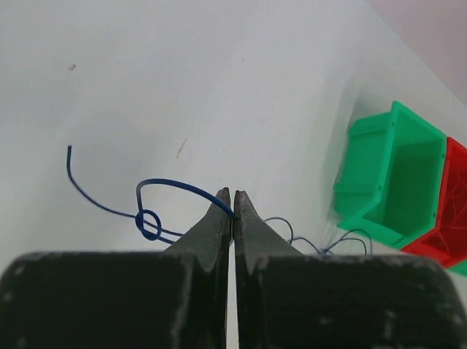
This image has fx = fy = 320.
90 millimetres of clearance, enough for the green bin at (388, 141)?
No

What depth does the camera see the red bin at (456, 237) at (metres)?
0.507

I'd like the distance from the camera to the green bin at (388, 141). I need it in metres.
0.409

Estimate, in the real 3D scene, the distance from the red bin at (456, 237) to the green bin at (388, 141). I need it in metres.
0.238

